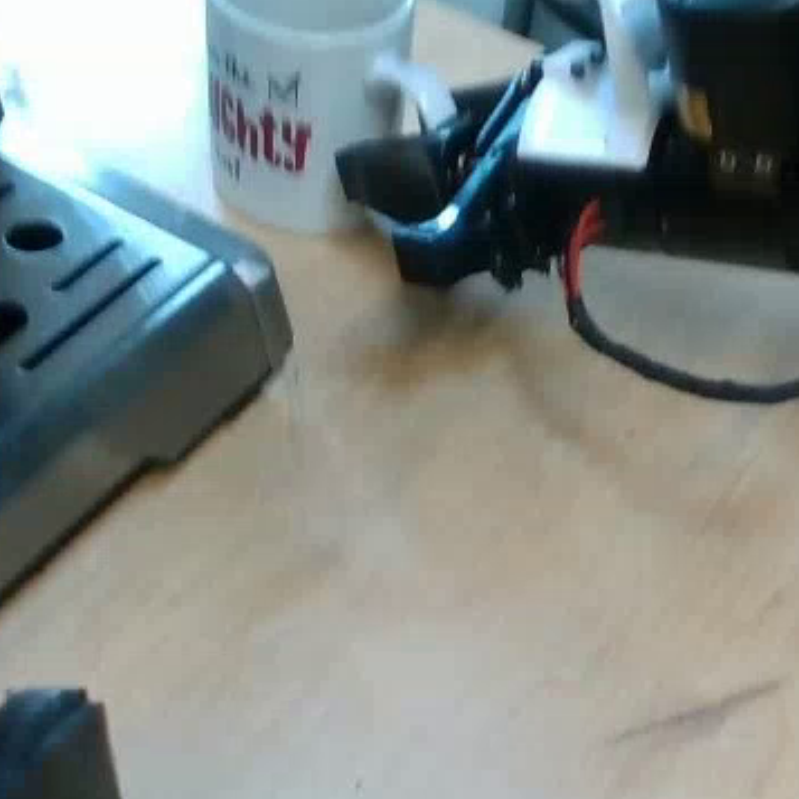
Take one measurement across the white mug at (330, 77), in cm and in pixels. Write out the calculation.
True span: about 8.8 cm
Opposite edges: (208, 81), (429, 74)
Apparent span = sqrt((429 - 208)^2 + (81 - 74)^2) = 221 px
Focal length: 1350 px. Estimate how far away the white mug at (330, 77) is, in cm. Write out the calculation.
Depth = focal length * true span / apparent span = 1350 * 8.8 / 221 = 53.8 cm
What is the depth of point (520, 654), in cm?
44.4
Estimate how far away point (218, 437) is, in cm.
48.7
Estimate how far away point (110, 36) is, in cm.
63.7
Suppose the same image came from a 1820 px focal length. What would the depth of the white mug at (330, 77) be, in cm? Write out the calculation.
Depth = focal length * true span / apparent span = 1820 * 8.8 / 221 = 72.5 cm
